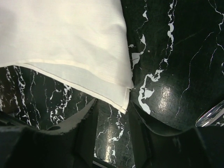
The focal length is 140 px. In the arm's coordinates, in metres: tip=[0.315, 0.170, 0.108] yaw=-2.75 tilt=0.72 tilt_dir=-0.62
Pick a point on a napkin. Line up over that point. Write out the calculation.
Napkin: pixel (63, 39)
Where the gripper would land: (135, 82)
Gap right in the picture: about -0.141 m
Gap up in the picture: about 0.075 m
Picture right, in the arm's axes = (cos(yaw), sin(yaw)) = (cos(-2.75), sin(-2.75)) = (-0.924, -0.382)
Picture up, in the arm's axes = (-sin(yaw), cos(yaw)) = (0.382, -0.924)
Move = gap right * picture right + gap up * picture up = -0.141 * (-0.924, -0.382) + 0.075 * (0.382, -0.924) = (0.159, -0.015) m
Target = tip + move = (0.315, 0.170) + (0.159, -0.015) = (0.474, 0.155) m
Length of the move = sqrt(0.159^2 + (-0.015)^2) = 0.160 m
Lined up before moving (within 0.02 m)? 0.160 >= 0.02, so no
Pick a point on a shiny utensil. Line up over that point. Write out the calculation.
Shiny utensil: pixel (211, 118)
Where the gripper would land: (135, 82)
Gap right in the picture: about 0.117 m
Gap up in the picture: about -0.043 m
Picture right, in the arm's axes = (cos(yaw), sin(yaw)) = (cos(-2.75), sin(-2.75)) = (-0.924, -0.382)
Picture up, in the arm's axes = (-sin(yaw), cos(yaw)) = (0.382, -0.924)
Move = gap right * picture right + gap up * picture up = 0.117 * (-0.924, -0.382) + (-0.043) * (0.382, -0.924) = (-0.125, -0.005) m
Target = tip + move = (0.315, 0.170) + (-0.125, -0.005) = (0.190, 0.165) m
Length of the move = sqrt((-0.125)^2 + (-0.005)^2) = 0.125 m
Lined up before moving (within 0.02 m)? 0.125 >= 0.02, so no
